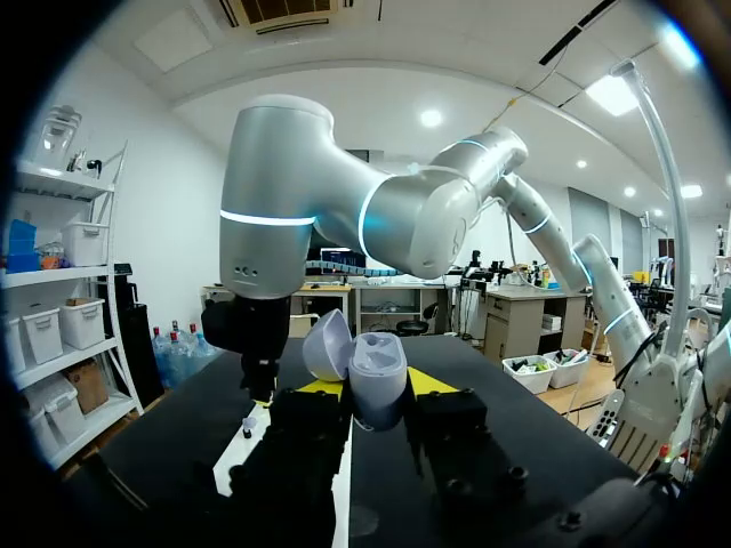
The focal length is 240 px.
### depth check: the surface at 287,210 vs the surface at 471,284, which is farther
the surface at 471,284

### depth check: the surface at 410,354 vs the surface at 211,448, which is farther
the surface at 410,354

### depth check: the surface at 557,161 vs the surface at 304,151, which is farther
the surface at 557,161

